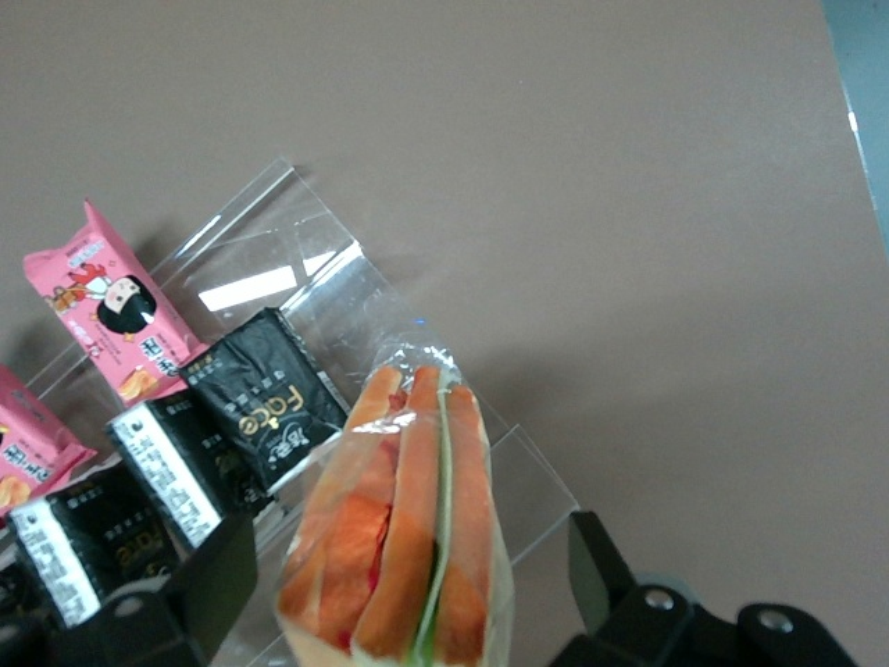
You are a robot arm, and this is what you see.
<question>Cutting away the image from the bottom up, is the sandwich seen at (404, 487) gone before the pink packet seen at (110, 300)?</question>
<answer>yes</answer>
<question>Does nudging the pink packet seen at (110, 300) toward the left edge of the picture mean closing in on the sandwich seen at (404, 487) sideways?</question>
<answer>no</answer>
<question>Should someone behind the camera, looking the same way, grab the pink packet seen at (110, 300) with their left or right hand if they want to reach across their body?</question>
<answer>right</answer>
